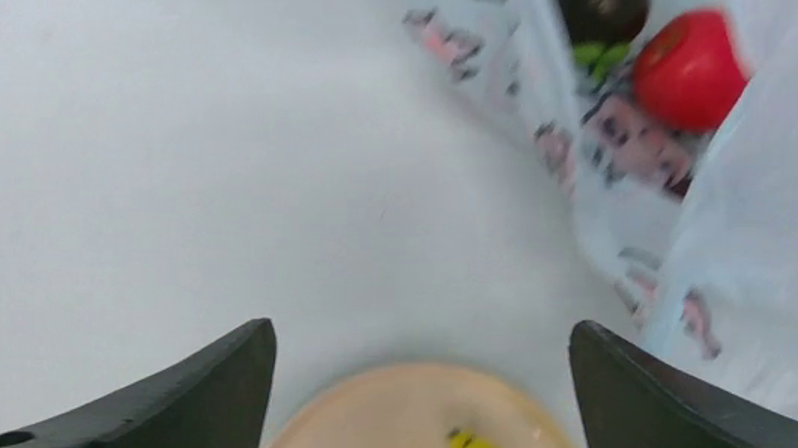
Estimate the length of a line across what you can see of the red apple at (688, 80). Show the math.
Real size ≈ 7.5 cm
Endpoints: (667, 24), (707, 130)
Size in pixels = √((707 - 667)² + (130 - 24)²) = 113 px
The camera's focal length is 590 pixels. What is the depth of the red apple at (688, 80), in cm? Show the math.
Depth = focal length × real size / size in pixels = 590 × 7.5 / 113 = 39.2 cm
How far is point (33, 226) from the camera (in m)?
0.314
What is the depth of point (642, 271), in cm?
29.2
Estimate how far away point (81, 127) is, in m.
0.331
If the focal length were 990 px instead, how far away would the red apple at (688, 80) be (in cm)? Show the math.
Depth = focal length × real size / size in pixels = 990 × 7.5 / 113 = 65.7 cm
